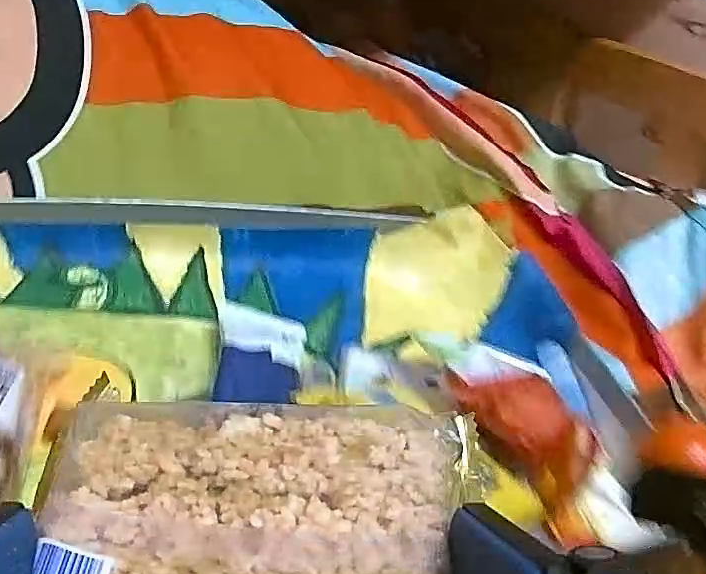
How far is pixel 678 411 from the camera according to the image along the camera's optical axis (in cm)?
37.5

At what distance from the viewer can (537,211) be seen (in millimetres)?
515

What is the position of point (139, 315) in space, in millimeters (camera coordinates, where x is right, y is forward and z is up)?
(-110, 373, -14)

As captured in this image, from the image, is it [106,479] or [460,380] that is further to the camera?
[460,380]

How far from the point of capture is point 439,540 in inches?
5.46

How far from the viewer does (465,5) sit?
0.822m

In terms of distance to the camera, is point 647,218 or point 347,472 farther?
point 647,218

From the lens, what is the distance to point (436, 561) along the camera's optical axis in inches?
5.36

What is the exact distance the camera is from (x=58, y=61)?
17.70 inches

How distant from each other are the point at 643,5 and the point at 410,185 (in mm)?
331

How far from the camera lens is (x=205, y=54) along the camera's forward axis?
0.489 m

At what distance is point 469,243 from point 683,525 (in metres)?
0.289

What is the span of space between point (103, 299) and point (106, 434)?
0.236 metres

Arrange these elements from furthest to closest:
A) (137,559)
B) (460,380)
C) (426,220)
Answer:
(426,220)
(460,380)
(137,559)

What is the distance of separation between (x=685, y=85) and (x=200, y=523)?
0.577 metres

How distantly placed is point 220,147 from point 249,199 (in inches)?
1.56

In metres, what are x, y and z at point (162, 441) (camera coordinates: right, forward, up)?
(-0.040, 0.152, -0.033)

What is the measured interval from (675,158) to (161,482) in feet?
1.878

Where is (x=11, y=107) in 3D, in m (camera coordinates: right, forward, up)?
(-0.211, 0.421, 0.117)

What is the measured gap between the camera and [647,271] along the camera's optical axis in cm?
45.6

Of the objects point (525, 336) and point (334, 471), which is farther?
point (525, 336)

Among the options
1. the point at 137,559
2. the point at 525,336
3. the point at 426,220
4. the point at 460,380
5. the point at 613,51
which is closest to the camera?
the point at 137,559

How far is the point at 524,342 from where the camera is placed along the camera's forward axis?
0.408 meters
